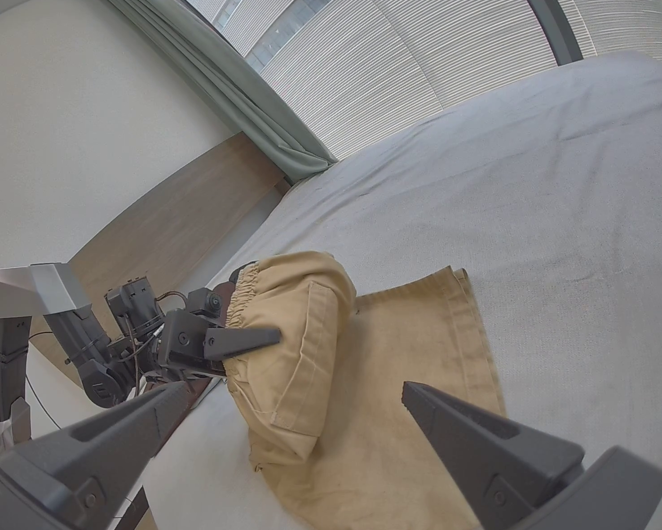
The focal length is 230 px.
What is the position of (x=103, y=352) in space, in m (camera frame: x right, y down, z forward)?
(-0.253, 0.100, 0.176)

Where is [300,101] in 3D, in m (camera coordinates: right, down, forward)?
(-0.136, -0.880, 1.103)

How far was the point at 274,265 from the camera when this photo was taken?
0.228m

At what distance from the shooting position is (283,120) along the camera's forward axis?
44.15 inches

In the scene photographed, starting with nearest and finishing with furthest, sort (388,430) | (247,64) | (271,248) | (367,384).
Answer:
(388,430), (367,384), (271,248), (247,64)

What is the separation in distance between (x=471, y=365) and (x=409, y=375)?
0.196 feet

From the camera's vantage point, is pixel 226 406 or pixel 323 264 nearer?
pixel 323 264

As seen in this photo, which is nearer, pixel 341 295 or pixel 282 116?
pixel 341 295

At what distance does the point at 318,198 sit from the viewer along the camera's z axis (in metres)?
0.858

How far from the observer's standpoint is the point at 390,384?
0.220 m

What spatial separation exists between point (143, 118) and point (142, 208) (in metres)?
0.545

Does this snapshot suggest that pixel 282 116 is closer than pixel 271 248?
No

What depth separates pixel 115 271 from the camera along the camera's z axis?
0.659 metres

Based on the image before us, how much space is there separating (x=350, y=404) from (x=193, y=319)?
0.181m

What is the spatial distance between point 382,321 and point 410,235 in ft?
0.540

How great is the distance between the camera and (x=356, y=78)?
962 mm

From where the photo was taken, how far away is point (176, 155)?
951 mm

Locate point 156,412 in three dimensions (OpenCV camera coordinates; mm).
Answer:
(-57, 51, 57)

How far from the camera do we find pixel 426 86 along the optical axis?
0.899 metres

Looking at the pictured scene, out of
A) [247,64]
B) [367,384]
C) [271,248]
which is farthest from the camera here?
[247,64]

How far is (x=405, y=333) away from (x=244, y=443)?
24.9 centimetres

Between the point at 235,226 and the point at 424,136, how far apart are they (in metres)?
0.916

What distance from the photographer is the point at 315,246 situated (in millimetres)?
567
